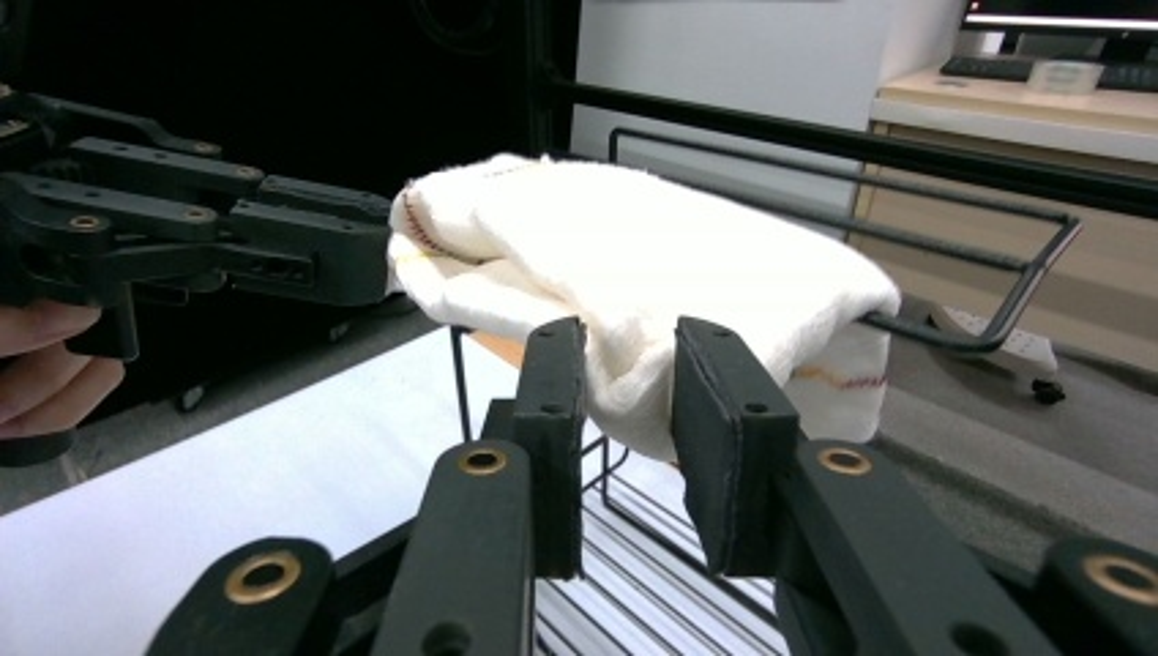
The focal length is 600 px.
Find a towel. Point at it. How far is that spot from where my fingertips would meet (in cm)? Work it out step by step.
Where the fingertips would meet: pixel (624, 362), depth ≈ 11.2 cm
Towel: pixel (544, 239), depth ≈ 16.0 cm
Ahead = object depth − fingertip depth = 16.0 − 11.2 = 4.8 cm
Right of the fingertips ≈ -1.8 cm
Down from the fingertips ≈ -3.0 cm
Total distance = √(ahead² + right² + down²) = √(4.8² + (-1.8)² + (-3.0)²) = 5.9 cm
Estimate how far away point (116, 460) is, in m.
1.31
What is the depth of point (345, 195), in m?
0.18
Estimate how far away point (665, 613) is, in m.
0.36
